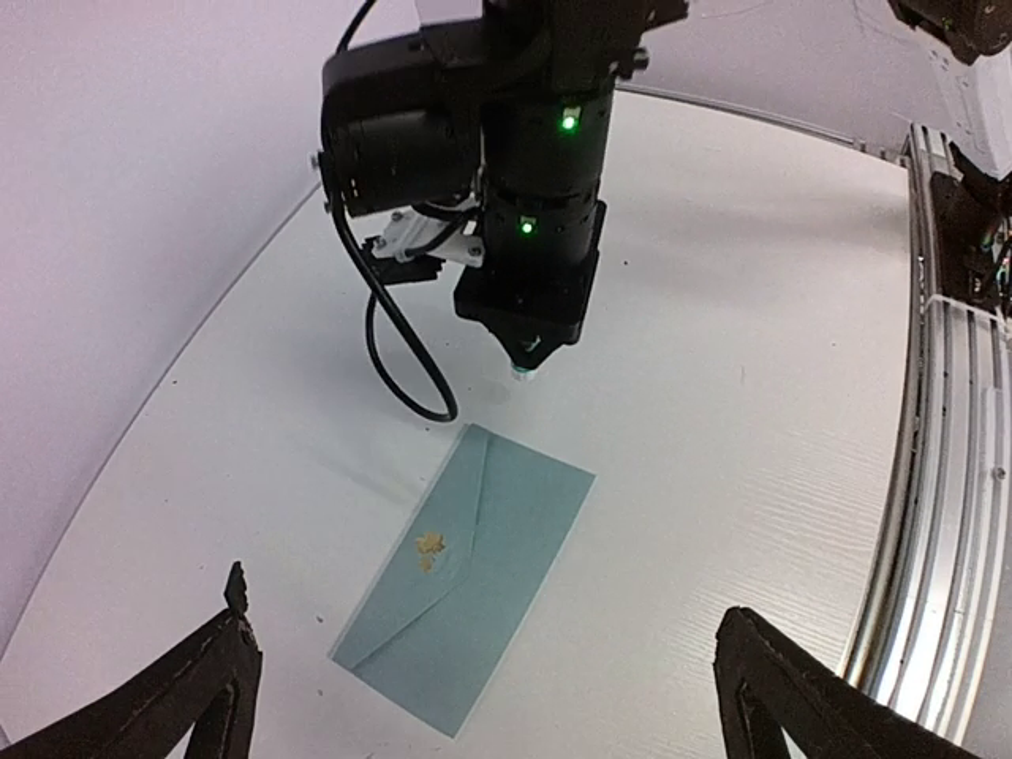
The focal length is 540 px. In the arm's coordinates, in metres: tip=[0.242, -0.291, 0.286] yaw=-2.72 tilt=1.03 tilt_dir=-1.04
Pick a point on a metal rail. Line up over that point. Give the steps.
Metal rail: at (949, 473)
Spot straight below the gripper: (565, 672)
Error right in the image ~ 0.325 m
Error up in the image ~ 0.101 m
Image right, in the arm's axes = (cos(yaw), sin(yaw)) = (cos(-2.72), sin(-2.72)) = (-0.912, -0.409)
Image up, in the arm's axes = (-sin(yaw), cos(yaw)) = (0.409, -0.912)
Move = error right * image right + error up * image up = 0.325 * (-0.912, -0.409) + 0.101 * (0.409, -0.912) = (-0.255, -0.225) m
Goal = tip + move = (0.242, -0.291) + (-0.255, -0.225) = (-0.013, -0.516) m
Length of the move = sqrt((-0.255)**2 + (-0.225)**2) = 0.340 m
Lined up before moving (within 0.02 m)? 0.340 >= 0.02, so no
